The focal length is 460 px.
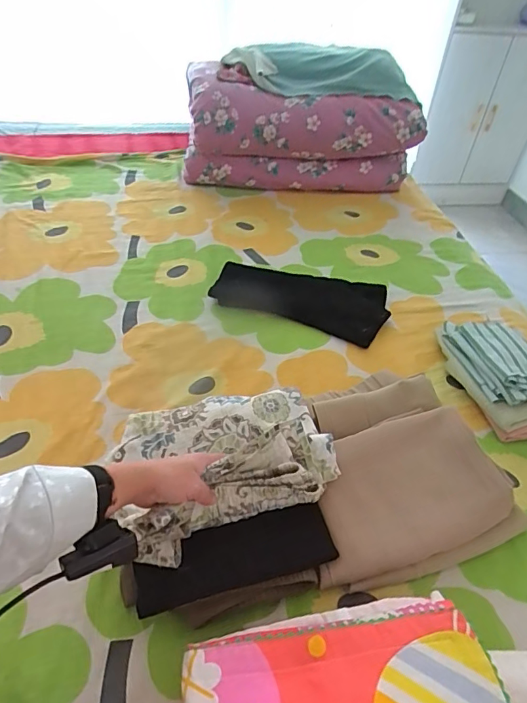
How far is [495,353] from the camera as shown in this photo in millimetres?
795

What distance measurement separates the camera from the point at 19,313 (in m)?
0.963

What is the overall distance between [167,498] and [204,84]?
117.6 cm

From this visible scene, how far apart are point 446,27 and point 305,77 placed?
1.230m

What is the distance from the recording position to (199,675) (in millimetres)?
453

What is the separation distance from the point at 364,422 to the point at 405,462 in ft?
0.300

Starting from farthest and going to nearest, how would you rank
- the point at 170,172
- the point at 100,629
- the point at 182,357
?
the point at 170,172 → the point at 182,357 → the point at 100,629

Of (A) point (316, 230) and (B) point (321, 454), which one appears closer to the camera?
(B) point (321, 454)

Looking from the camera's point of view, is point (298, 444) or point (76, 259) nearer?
point (298, 444)

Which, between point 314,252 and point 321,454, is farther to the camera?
point 314,252

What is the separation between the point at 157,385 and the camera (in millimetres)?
832

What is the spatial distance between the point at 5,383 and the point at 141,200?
745mm

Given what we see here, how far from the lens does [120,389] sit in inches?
32.33

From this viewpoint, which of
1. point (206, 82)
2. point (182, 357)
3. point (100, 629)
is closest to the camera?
point (100, 629)

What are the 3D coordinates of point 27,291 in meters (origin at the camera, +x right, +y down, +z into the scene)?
(-0.527, -0.134, 1.025)

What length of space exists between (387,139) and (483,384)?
790 mm

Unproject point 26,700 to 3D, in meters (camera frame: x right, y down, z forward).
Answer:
(-0.254, 0.373, 0.492)

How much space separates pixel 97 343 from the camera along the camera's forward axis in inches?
36.05

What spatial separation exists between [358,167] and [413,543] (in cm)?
106.6

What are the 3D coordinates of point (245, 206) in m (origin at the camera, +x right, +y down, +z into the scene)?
(-0.051, -0.412, 1.310)

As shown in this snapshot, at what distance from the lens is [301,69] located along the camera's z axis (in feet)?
3.915

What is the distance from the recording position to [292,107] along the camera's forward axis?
121.3 cm

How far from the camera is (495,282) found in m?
1.103
